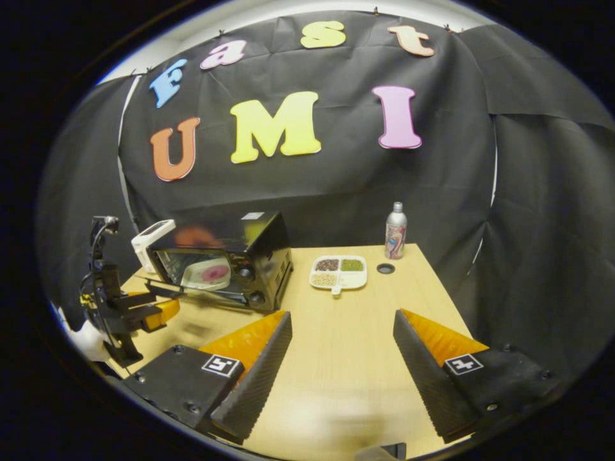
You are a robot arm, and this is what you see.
(1) Along the viewing direction, how far away is the surface at x=466, y=132?
Solution: 53.6cm
(2) Depth reading at the surface at x=369, y=376?
Solution: 25.2cm
(3) At what distance from the camera does the bottle at x=396, y=231 appear?
Solution: 55.6cm
(4) what is distance of the divided tray at x=338, y=271 to the camera
Solution: 55.5cm
